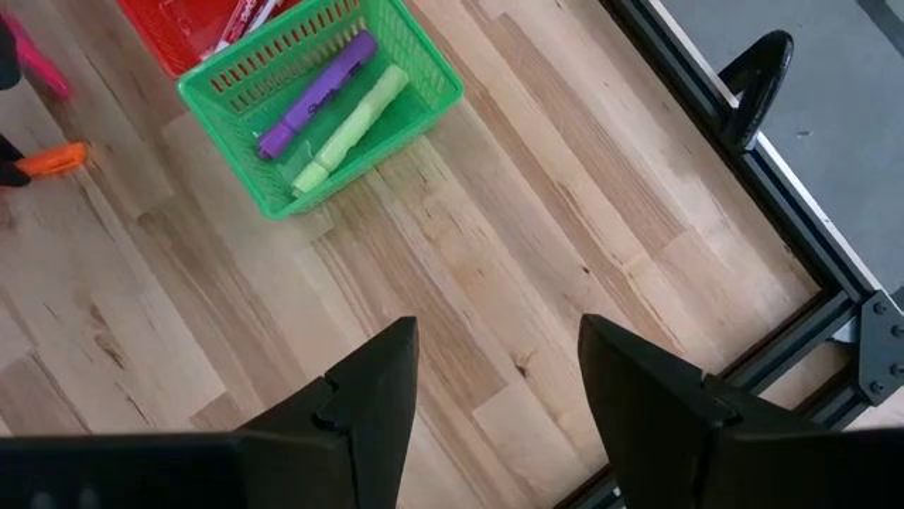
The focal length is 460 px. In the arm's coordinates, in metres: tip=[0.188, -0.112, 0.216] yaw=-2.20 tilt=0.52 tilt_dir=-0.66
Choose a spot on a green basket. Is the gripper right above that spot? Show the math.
Green basket: pixel (243, 86)
Spot straight below the gripper: (469, 329)
Offset right in the picture ≈ -0.160 m
Offset up in the picture ≈ 0.167 m
Picture right, in the arm's axes = (cos(yaw), sin(yaw)) = (cos(-2.20), sin(-2.20)) = (-0.589, -0.808)
Picture up, in the arm's axes = (-sin(yaw), cos(yaw)) = (0.808, -0.589)
Move = offset right · picture right + offset up · picture up = -0.160 · (-0.589, -0.808) + 0.167 · (0.808, -0.589) = (0.229, 0.031) m
New position = tip + move = (0.188, -0.112) + (0.229, 0.031) = (0.417, -0.081) m
Distance to move = √(0.229² + 0.031²) = 0.231 m
Lined up (within 0.02 m)? 0.231 ≥ 0.02, so no
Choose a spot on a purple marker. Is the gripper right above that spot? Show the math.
Purple marker: pixel (356, 54)
Spot straight below the gripper: (469, 329)
Offset right in the picture ≈ -0.084 m
Offset up in the picture ≈ 0.201 m
Picture right, in the arm's axes = (cos(yaw), sin(yaw)) = (cos(-2.20), sin(-2.20)) = (-0.589, -0.808)
Picture up, in the arm's axes = (-sin(yaw), cos(yaw)) = (0.808, -0.589)
Move = offset right · picture right + offset up · picture up = -0.084 · (-0.589, -0.808) + 0.201 · (0.808, -0.589) = (0.212, -0.051) m
New position = tip + move = (0.188, -0.112) + (0.212, -0.051) = (0.400, -0.163) m
Distance to move = √(0.212² + (-0.051)²) = 0.218 m
Lined up (within 0.02 m)? 0.218 ≥ 0.02, so no
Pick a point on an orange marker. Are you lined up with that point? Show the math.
Orange marker: pixel (64, 157)
Spot straight below the gripper: (469, 329)
Offset right in the picture ≈ -0.294 m
Offset up in the picture ≈ 0.121 m
Picture right, in the arm's axes = (cos(yaw), sin(yaw)) = (cos(-2.20), sin(-2.20)) = (-0.589, -0.808)
Picture up, in the arm's axes = (-sin(yaw), cos(yaw)) = (0.808, -0.589)
Move = offset right · picture right + offset up · picture up = -0.294 · (-0.589, -0.808) + 0.121 · (0.808, -0.589) = (0.271, 0.166) m
New position = tip + move = (0.188, -0.112) + (0.271, 0.166) = (0.459, 0.054) m
Distance to move = √(0.271² + 0.166²) = 0.318 m
Lined up (within 0.02 m)? 0.318 ≥ 0.02, so no
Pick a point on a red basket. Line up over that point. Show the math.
Red basket: pixel (180, 26)
Spot straight below the gripper: (469, 329)
Offset right in the picture ≈ -0.223 m
Offset up in the picture ≈ 0.228 m
Picture right, in the arm's axes = (cos(yaw), sin(yaw)) = (cos(-2.20), sin(-2.20)) = (-0.589, -0.808)
Picture up, in the arm's axes = (-sin(yaw), cos(yaw)) = (0.808, -0.589)
Move = offset right · picture right + offset up · picture up = -0.223 · (-0.589, -0.808) + 0.228 · (0.808, -0.589) = (0.316, 0.046) m
New position = tip + move = (0.188, -0.112) + (0.316, 0.046) = (0.504, -0.066) m
Distance to move = √(0.316² + 0.046²) = 0.319 m
Lined up to begin with (within 0.02 m)? 0.319 ≥ 0.02, so no
